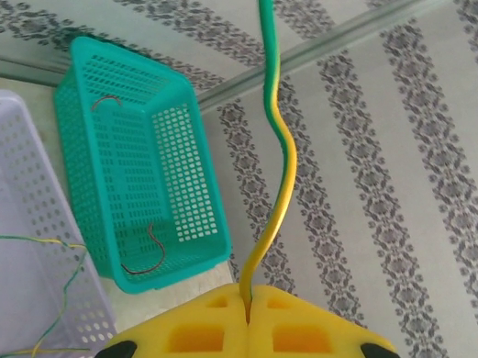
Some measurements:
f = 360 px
[request] Need to know how long the teal basket seen at (139, 171) is before moving on. No need to be exact.
[reply] 35 cm
[request] how far away is the teal basket seen at (139, 171) from the camera in this shot
No need to be exact.
[reply] 65 cm
[request] Using depth, how far is the perforated lavender plastic basket seen at (11, 281) from the teal basket seen at (139, 171)? No need to be exact.
[reply] 28 cm
[request] Depth reading at the perforated lavender plastic basket seen at (11, 281)? No need to be exact.
[reply] 42 cm
